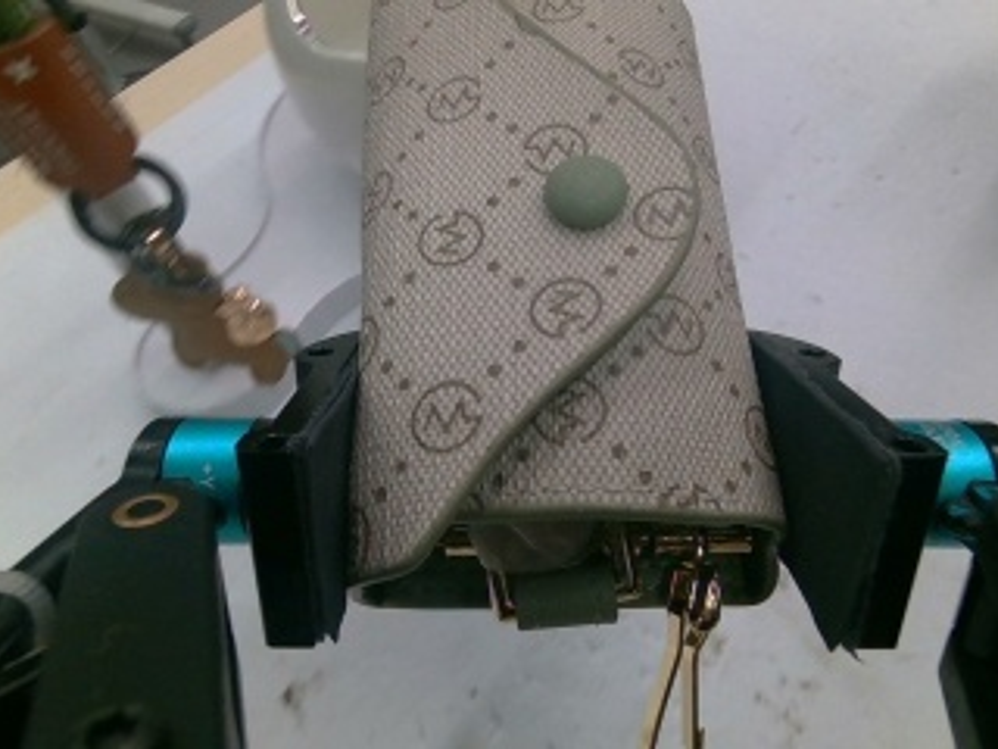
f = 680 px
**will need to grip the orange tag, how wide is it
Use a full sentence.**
Width-wise, the orange tag comes in at 2.4 centimetres.

